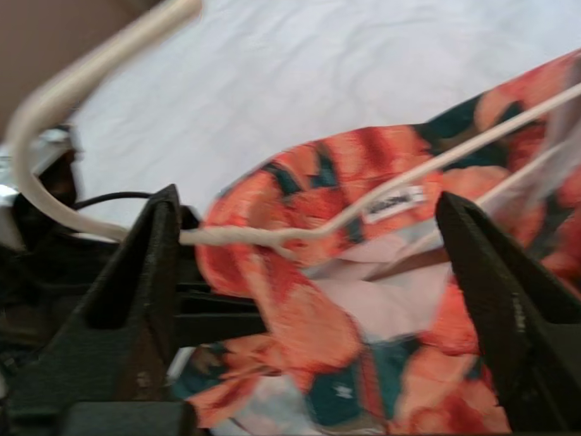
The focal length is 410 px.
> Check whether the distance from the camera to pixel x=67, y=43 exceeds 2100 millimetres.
nope
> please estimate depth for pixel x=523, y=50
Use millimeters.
546 millimetres
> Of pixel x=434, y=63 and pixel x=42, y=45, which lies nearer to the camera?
pixel x=434, y=63
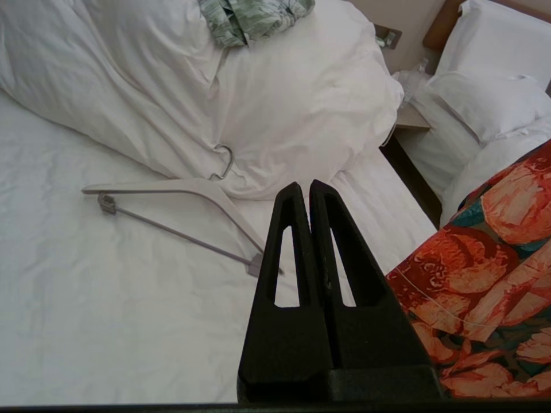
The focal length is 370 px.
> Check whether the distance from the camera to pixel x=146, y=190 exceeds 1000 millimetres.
nope
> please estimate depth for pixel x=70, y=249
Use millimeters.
666 millimetres
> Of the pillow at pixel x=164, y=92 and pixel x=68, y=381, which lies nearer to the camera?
pixel x=68, y=381
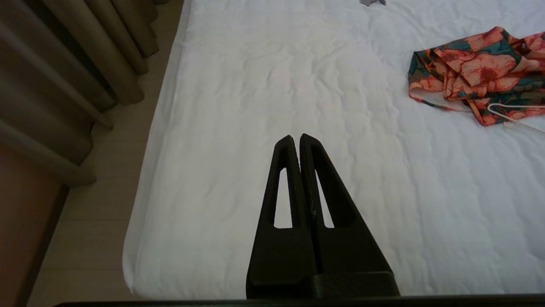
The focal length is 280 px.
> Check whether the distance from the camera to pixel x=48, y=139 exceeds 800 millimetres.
yep
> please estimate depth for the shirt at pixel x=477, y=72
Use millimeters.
622 millimetres
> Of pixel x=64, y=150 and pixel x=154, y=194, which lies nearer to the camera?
pixel x=154, y=194
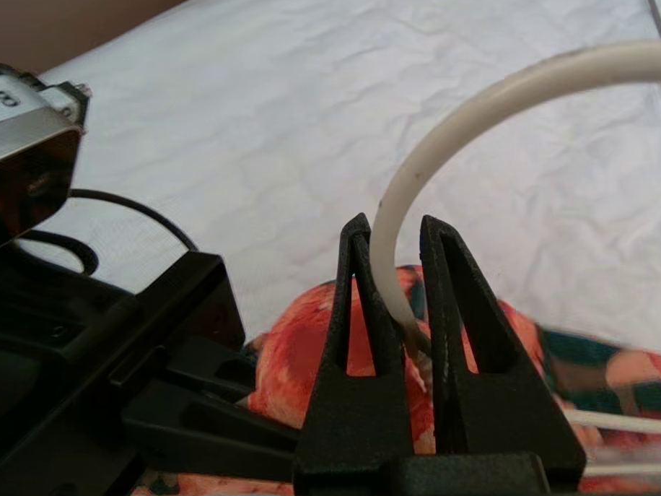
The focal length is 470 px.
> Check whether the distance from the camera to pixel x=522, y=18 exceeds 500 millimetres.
yep
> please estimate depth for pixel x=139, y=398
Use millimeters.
164 millimetres
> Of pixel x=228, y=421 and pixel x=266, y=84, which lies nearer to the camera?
pixel x=228, y=421
